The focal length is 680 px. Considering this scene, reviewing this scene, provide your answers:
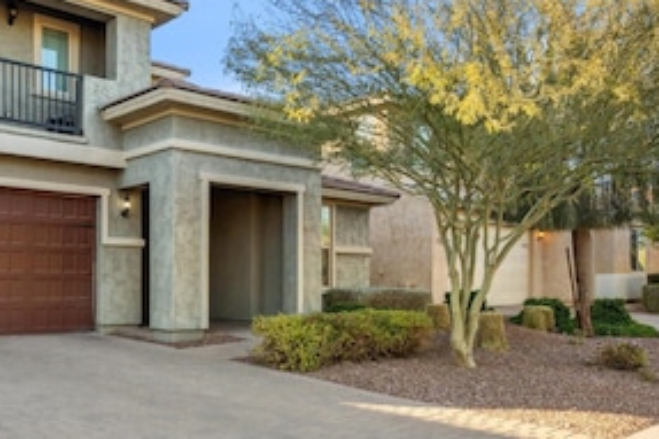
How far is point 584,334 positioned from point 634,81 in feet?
25.6

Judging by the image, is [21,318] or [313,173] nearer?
[21,318]

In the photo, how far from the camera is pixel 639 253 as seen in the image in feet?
100

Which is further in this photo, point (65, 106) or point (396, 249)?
point (396, 249)

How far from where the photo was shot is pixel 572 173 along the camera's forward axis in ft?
31.5

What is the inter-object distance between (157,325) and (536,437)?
24.0 ft

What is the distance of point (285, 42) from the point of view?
890 cm

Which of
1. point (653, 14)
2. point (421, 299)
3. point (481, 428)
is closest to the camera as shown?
point (481, 428)

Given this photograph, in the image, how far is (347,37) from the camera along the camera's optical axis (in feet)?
29.4

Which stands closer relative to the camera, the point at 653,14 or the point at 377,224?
the point at 653,14

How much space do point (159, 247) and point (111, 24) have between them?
4.70 meters

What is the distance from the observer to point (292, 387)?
8.16 metres

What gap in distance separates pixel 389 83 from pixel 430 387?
380 centimetres

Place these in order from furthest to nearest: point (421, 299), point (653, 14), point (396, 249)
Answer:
1. point (396, 249)
2. point (421, 299)
3. point (653, 14)

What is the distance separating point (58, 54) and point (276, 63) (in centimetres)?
658

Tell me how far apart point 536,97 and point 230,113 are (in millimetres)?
5667

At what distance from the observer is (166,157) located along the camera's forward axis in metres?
11.7

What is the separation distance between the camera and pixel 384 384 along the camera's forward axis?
8.46 m

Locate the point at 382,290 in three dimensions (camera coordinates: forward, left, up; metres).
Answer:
(16.97, -1.24, -1.80)

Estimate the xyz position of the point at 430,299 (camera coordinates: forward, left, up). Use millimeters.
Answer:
(17949, -2549, -2132)

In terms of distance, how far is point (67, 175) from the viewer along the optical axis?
12.2m

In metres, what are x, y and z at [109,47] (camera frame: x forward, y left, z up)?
(13.36, 4.33, 3.32)

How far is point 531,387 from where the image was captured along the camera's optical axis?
8.64 metres
